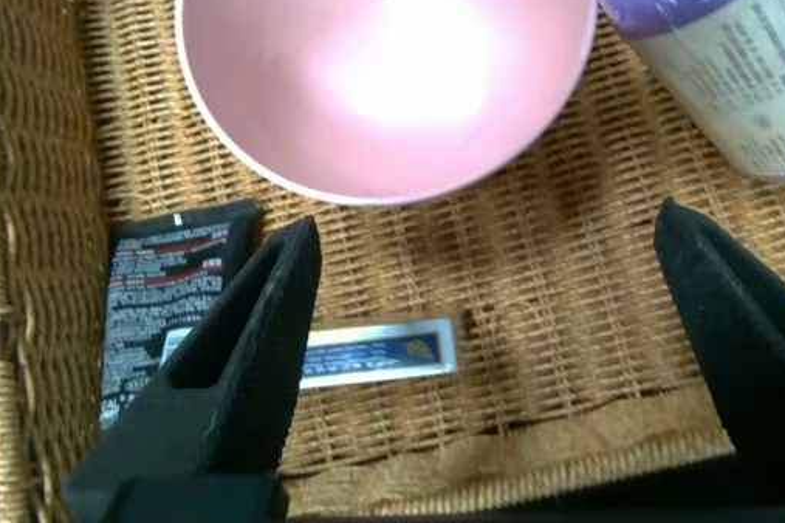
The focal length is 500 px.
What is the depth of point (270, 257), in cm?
10.2
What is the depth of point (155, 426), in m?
0.069
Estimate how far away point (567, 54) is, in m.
0.180
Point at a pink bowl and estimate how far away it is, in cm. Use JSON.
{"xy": [383, 75], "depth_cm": 24.1}
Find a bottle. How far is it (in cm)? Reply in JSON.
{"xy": [757, 36], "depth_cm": 14.4}
